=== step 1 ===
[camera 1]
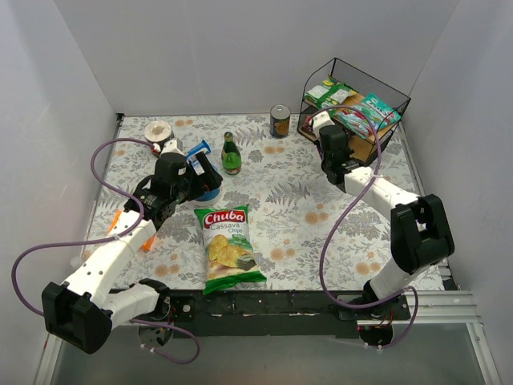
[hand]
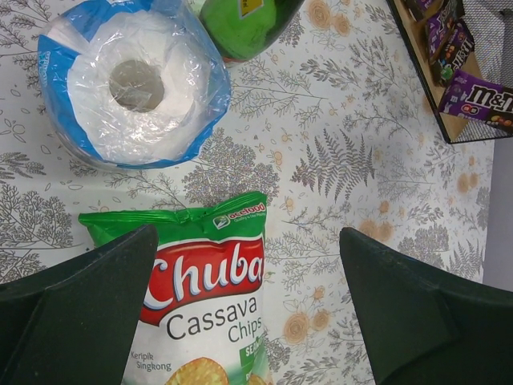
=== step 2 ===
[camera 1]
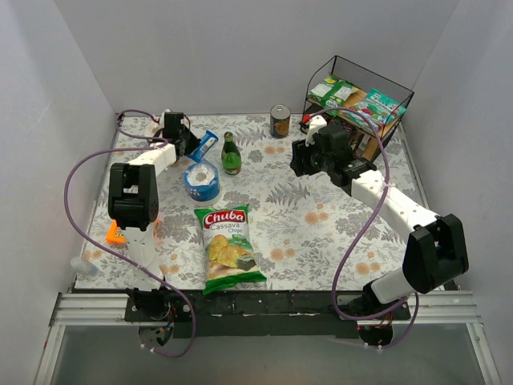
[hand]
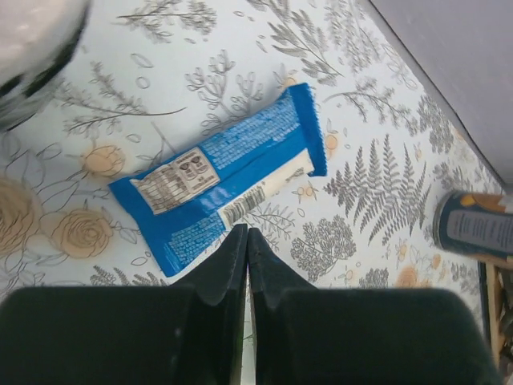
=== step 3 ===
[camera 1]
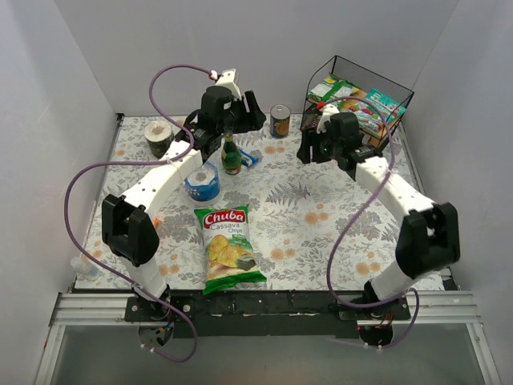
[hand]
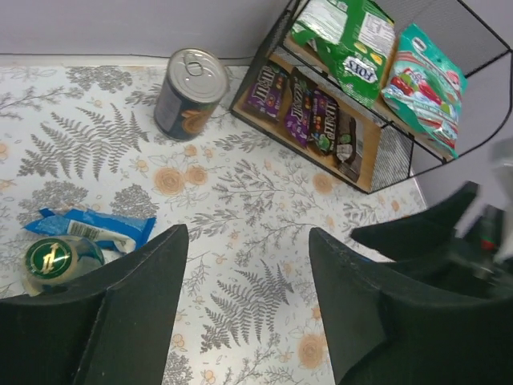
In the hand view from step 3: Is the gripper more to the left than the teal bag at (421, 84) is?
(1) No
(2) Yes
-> (2)
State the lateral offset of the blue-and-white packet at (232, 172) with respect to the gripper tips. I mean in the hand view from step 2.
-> Left: 0.3 in.
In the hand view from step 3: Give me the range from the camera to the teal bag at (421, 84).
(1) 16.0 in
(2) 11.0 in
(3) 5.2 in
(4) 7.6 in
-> (1)
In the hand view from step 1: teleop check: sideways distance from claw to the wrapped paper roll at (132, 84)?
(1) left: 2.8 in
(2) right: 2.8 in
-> (1)
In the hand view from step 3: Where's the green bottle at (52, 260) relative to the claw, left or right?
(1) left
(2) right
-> (1)
